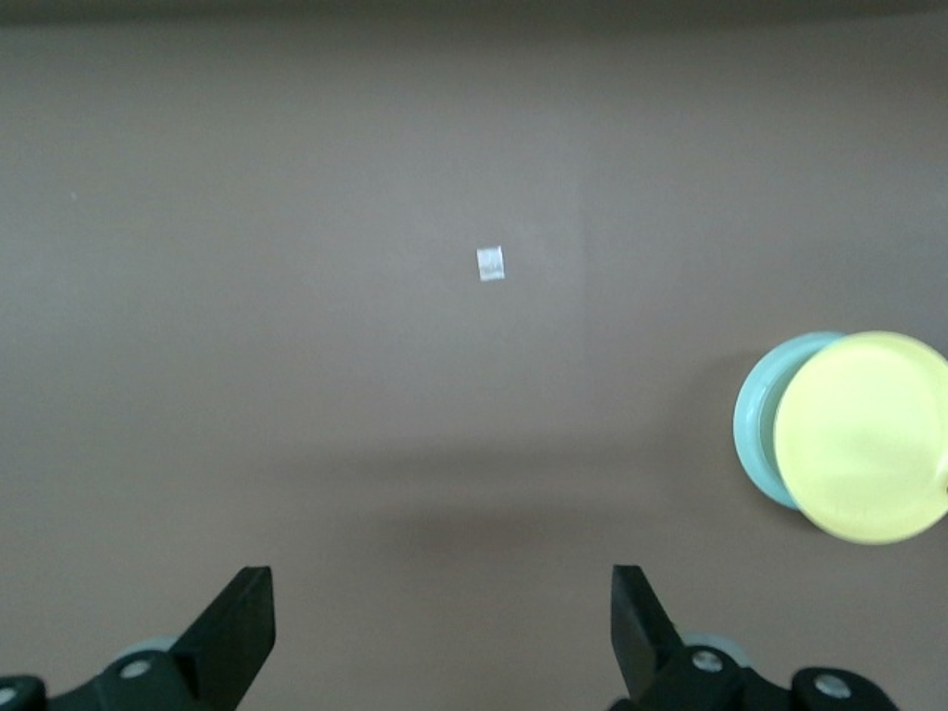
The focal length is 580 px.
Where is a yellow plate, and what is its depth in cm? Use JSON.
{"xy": [861, 425], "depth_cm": 47.1}
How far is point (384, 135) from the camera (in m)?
0.557
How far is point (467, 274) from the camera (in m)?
0.564
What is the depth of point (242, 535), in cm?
58.1
